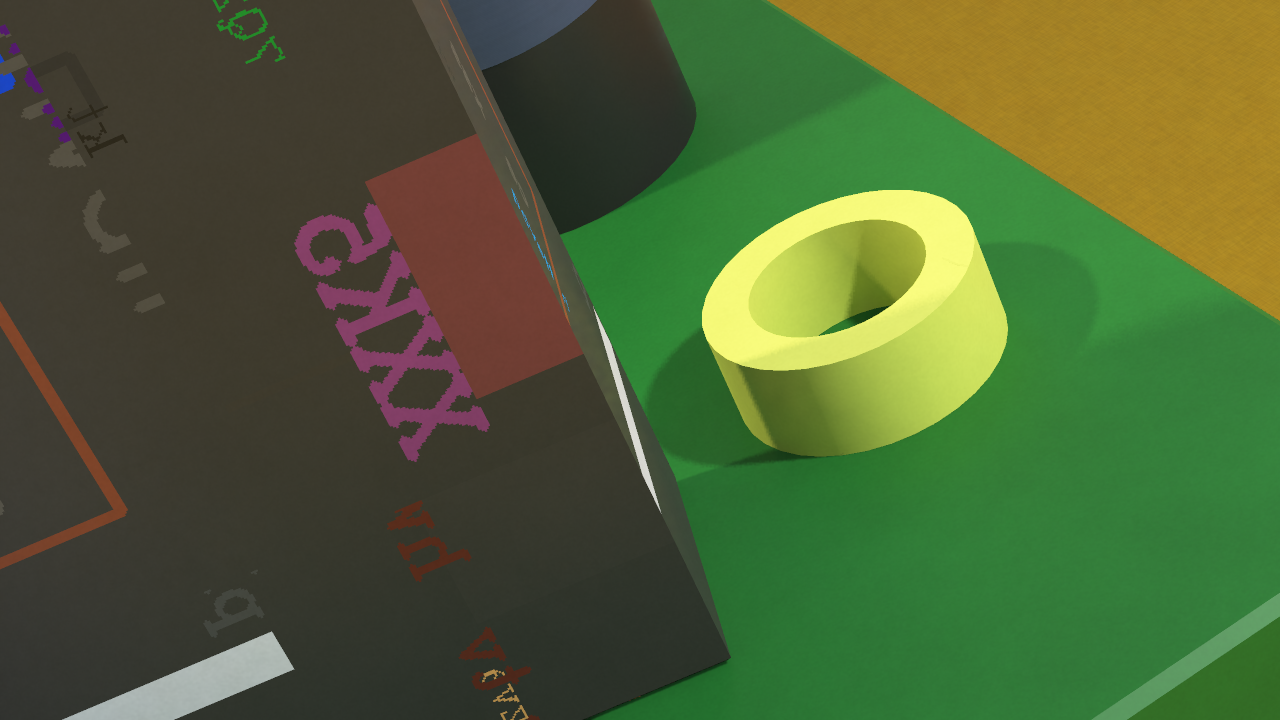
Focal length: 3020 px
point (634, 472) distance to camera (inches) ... 17.9
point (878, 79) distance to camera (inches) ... 23.6
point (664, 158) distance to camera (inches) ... 23.7
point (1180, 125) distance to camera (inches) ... 74.8
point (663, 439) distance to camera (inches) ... 20.9
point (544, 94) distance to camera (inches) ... 22.9
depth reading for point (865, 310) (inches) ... 21.2
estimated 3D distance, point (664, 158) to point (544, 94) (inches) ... 1.3
